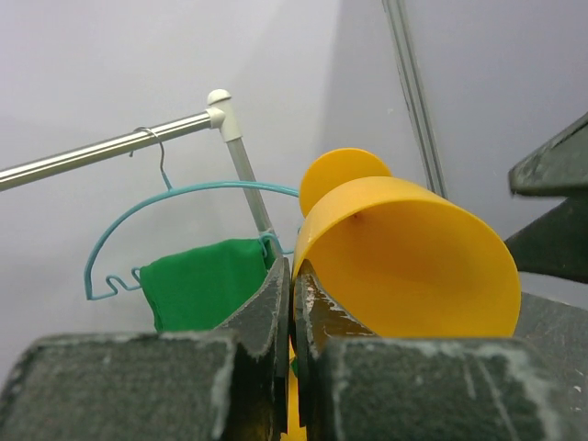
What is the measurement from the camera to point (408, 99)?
84.5 centimetres

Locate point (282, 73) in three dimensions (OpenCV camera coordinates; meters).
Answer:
(-0.033, -0.285, 0.694)

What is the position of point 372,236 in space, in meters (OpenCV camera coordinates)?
(0.040, 0.009, 0.200)

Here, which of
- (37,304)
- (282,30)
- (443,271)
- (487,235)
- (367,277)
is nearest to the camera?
(487,235)

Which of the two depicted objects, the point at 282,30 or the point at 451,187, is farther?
the point at 451,187

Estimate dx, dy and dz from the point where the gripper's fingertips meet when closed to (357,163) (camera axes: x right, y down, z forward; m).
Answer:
(0.045, -0.061, 0.115)

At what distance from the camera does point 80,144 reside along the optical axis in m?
0.553

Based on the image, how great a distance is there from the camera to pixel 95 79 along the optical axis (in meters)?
0.551

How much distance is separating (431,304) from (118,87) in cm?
58.9

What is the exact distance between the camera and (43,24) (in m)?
0.514

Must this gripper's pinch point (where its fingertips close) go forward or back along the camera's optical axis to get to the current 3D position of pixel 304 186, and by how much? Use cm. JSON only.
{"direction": "forward", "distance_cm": 12.5}

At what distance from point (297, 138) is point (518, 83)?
16.57 inches

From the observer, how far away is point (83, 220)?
0.563 meters

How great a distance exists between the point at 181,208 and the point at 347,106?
40.9cm

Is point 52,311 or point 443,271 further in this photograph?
point 52,311

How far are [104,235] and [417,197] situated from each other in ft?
1.501

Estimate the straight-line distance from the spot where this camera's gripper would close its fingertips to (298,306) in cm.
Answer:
5.1

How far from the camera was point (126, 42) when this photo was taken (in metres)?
0.565

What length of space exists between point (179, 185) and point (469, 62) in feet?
2.004

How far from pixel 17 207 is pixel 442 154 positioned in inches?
33.09

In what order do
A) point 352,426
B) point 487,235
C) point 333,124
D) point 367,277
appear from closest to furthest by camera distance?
1. point 352,426
2. point 487,235
3. point 367,277
4. point 333,124

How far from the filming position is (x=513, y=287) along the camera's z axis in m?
0.124

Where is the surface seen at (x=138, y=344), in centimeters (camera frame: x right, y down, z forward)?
(-1.5, 1.2, 3.4)

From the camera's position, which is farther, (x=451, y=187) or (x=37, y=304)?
(x=451, y=187)

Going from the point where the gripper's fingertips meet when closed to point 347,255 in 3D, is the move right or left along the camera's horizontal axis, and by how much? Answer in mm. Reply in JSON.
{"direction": "right", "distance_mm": 29}

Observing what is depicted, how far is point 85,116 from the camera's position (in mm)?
551

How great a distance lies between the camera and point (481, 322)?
0.137m
